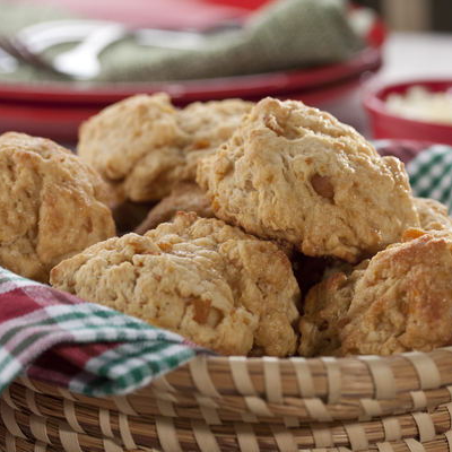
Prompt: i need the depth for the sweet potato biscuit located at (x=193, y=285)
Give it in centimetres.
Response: approximately 32.2 centimeters

